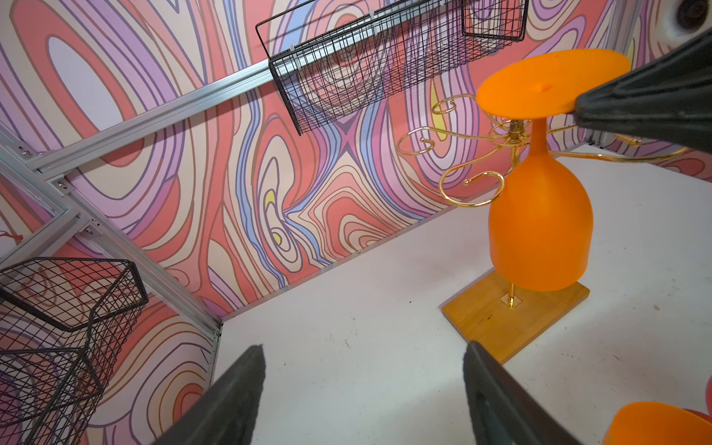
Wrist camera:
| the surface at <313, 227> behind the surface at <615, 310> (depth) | 25.0 centimeters |
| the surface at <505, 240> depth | 22.5 centimeters |
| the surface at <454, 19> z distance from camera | 50.5 centimeters |
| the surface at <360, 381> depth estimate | 45.3 centimeters |
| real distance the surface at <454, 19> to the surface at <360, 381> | 68.5 centimeters |
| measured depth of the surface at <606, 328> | 39.0 centimeters |
